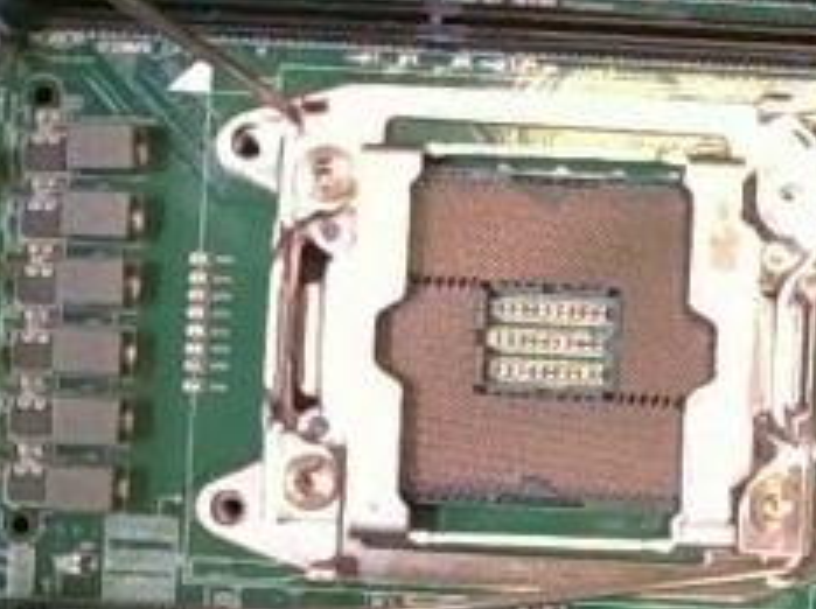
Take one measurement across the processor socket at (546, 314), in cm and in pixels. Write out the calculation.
Real size ≈ 7.5 cm
Endpoints: (537, 585), (554, 95)
Size in pixels = √((554 − 537)² + (585 − 95)²) = 490 px
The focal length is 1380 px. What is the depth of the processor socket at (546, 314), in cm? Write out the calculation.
Distance from the camera = focal length × real size / size in pixels = 1380 × 7.5 / 490 = 21.1 cm
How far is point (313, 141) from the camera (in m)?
0.210
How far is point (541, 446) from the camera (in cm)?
21.1
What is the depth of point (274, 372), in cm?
21.0
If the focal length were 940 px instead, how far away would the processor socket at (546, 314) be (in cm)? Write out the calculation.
Distance from the camera = focal length × real size / size in pixels = 940 × 7.5 / 490 = 14.4 cm
